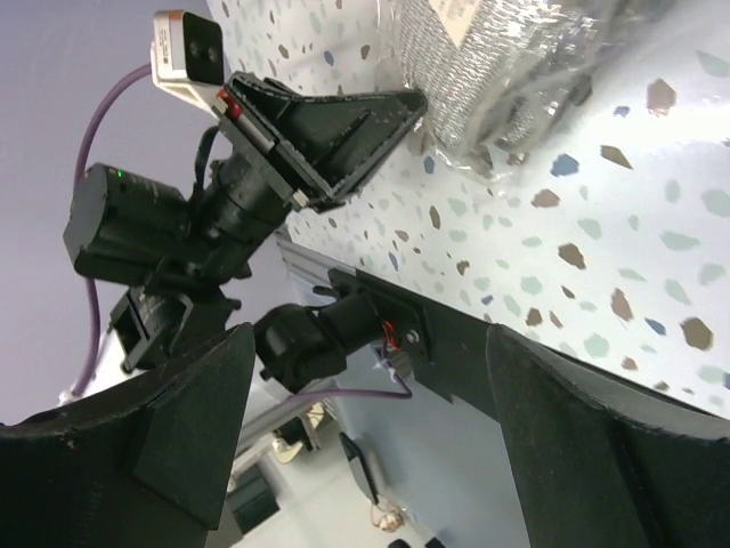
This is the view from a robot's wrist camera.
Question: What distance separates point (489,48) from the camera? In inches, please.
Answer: Around 8.1 in

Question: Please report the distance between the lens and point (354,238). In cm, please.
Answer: Around 52.3 cm

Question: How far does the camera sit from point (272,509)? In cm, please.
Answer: Around 265.8 cm

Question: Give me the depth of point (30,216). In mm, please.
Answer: Around 560 mm

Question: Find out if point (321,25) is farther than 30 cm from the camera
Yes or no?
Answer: Yes

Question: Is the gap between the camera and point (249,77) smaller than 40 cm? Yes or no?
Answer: Yes

